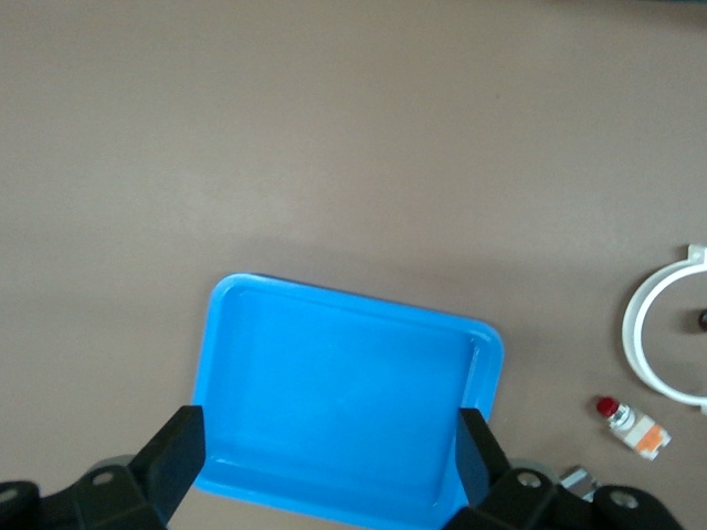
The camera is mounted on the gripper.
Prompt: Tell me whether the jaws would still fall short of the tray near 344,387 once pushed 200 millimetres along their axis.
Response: Yes

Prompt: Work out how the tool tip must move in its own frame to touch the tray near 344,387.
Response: 6 millimetres to the left, 108 millimetres down and 339 millimetres forward

